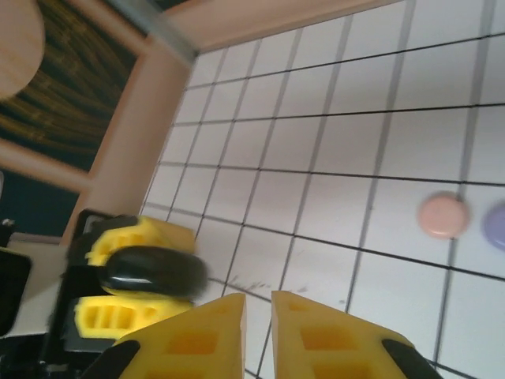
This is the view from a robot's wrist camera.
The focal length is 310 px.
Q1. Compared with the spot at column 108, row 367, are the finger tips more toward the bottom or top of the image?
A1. top

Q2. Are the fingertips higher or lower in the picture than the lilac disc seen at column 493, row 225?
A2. lower

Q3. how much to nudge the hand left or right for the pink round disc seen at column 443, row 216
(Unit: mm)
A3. right 208

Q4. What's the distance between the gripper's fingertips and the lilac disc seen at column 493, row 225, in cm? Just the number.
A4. 32.9

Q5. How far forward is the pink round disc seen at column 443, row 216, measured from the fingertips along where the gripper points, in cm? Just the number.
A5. 22.7

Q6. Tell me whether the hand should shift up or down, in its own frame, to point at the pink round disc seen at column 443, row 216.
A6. down

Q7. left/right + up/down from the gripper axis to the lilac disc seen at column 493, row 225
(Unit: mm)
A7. right 243 / down 98

